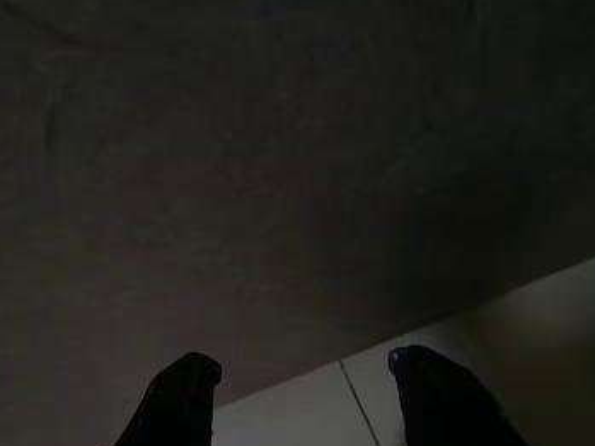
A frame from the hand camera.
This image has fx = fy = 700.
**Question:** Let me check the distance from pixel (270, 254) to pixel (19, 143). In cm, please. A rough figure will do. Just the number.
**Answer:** 17

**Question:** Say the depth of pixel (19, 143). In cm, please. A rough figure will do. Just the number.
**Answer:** 20

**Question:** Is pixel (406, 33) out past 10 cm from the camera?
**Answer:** yes

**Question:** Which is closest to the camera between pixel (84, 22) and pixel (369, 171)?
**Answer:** pixel (84, 22)

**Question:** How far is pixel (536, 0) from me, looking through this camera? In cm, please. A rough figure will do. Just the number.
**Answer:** 24

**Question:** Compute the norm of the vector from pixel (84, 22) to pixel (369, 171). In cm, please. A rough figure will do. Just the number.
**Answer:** 16

